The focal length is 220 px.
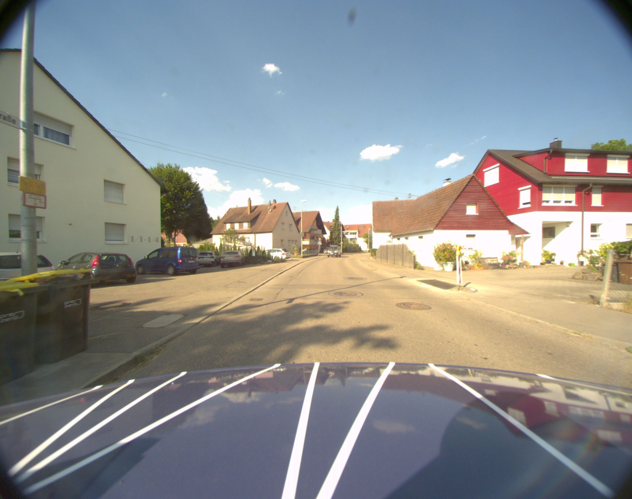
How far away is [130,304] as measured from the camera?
21.6 ft

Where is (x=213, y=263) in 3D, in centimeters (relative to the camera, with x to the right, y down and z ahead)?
(-989, 107, 2126)

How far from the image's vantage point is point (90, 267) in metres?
9.00

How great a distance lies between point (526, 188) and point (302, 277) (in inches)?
750

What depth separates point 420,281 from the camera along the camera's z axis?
11.6 metres

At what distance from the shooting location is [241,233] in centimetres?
3752

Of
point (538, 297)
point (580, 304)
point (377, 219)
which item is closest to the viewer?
point (580, 304)

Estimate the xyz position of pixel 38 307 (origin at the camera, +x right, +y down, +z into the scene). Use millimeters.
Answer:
(-3317, 665, 2641)

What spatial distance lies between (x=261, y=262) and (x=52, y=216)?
48.0 ft

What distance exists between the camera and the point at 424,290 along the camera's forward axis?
9.40 meters

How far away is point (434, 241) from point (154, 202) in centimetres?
2108

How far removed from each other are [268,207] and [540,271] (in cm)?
3601

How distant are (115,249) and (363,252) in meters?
70.8

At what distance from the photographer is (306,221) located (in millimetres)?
55624

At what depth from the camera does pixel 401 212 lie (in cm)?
3778

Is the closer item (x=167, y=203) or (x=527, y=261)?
(x=527, y=261)

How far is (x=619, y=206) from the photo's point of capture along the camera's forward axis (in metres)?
17.2

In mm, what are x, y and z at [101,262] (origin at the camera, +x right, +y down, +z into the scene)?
(-8950, 451, 9193)

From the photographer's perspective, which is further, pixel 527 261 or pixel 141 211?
pixel 527 261

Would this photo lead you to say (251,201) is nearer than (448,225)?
No

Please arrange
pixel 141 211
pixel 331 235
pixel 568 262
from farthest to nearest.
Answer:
pixel 331 235 → pixel 568 262 → pixel 141 211

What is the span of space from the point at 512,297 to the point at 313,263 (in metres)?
18.0

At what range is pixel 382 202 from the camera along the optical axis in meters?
40.4
